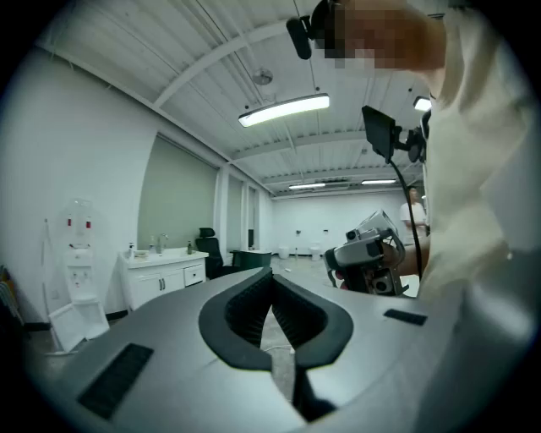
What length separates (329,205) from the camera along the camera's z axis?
4.75 metres

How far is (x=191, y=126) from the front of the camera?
1707mm

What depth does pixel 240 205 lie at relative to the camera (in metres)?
3.70

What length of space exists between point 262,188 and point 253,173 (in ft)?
3.42

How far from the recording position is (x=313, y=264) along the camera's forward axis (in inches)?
153.51

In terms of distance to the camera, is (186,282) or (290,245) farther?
(290,245)

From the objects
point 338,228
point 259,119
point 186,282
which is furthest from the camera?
point 338,228

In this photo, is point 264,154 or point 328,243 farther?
point 328,243

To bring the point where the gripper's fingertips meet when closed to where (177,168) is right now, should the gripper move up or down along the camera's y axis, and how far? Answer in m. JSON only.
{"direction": "up", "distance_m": 0.820}

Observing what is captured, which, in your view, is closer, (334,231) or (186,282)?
(186,282)

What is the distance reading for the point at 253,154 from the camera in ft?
8.76

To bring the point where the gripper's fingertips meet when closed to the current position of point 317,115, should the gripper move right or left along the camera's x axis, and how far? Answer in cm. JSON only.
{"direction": "right", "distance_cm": 75.7}

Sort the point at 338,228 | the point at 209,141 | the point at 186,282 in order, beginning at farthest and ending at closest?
the point at 338,228
the point at 209,141
the point at 186,282

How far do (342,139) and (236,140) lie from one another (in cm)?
212.9

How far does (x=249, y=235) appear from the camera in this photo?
3975 mm

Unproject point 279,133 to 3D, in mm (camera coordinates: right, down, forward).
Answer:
(158, -1542, 2233)

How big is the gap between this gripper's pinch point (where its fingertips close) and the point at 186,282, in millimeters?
1752

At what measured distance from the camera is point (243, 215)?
3722 mm

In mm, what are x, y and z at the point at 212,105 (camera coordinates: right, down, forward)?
(-881, -1621, 1481)

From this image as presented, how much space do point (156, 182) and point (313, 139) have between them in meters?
2.81

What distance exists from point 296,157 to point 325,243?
10.904 ft

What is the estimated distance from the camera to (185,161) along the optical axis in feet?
6.64

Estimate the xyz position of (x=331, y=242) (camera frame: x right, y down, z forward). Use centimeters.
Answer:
(229.8, 112.2, 451.5)

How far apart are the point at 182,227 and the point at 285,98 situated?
2.57m

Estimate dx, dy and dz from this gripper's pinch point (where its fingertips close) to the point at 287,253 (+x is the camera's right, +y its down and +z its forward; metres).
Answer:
(0.645, 1.541, 4.751)

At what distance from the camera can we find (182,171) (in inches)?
77.20

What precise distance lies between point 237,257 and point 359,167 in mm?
4340
